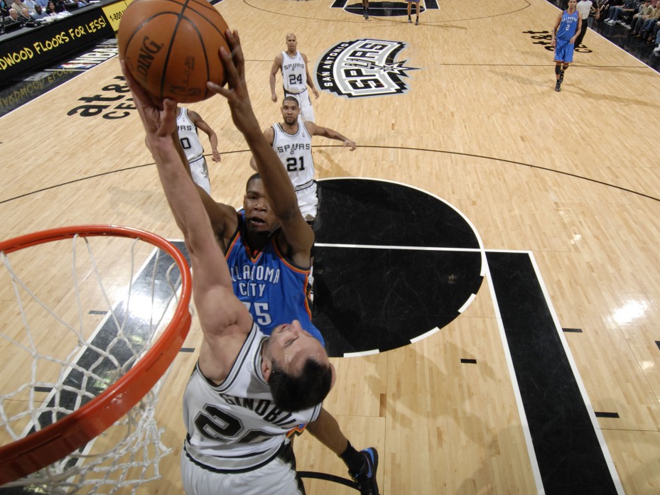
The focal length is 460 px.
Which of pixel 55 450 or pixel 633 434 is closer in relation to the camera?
pixel 55 450

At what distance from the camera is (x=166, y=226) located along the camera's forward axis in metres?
5.79

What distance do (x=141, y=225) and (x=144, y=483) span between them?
338 centimetres

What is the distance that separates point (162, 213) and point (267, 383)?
15.8 ft

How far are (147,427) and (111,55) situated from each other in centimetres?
1299

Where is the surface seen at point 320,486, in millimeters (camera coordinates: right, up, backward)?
(-69, -1659, -3231)

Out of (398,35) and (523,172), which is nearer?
(523,172)

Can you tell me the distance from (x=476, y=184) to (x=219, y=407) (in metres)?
5.57

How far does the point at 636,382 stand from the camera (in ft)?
12.8

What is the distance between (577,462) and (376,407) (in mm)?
1480

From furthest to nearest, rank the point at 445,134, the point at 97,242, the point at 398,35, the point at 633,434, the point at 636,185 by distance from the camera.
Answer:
the point at 398,35
the point at 445,134
the point at 636,185
the point at 97,242
the point at 633,434

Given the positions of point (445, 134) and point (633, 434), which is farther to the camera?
point (445, 134)

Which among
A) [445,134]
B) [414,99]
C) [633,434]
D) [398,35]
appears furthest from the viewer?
[398,35]

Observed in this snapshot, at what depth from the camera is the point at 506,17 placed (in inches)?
616

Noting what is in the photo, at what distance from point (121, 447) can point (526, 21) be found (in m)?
16.9

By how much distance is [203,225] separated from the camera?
5.68 feet

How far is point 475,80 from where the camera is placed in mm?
10410

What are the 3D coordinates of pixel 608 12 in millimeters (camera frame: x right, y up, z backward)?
(9416, 7955, -15536)

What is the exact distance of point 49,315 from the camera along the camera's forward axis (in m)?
4.60

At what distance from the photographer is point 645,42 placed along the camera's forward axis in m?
13.1

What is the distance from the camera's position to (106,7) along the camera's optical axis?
13.9 metres

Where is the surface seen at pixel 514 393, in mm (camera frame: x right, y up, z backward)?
(1513, -1198, -3816)

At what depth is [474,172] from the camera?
6906mm
